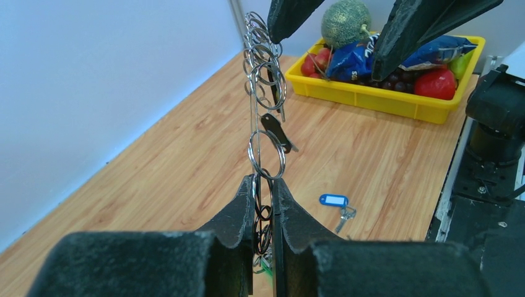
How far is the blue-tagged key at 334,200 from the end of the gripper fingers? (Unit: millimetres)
329 mm in a straight line.
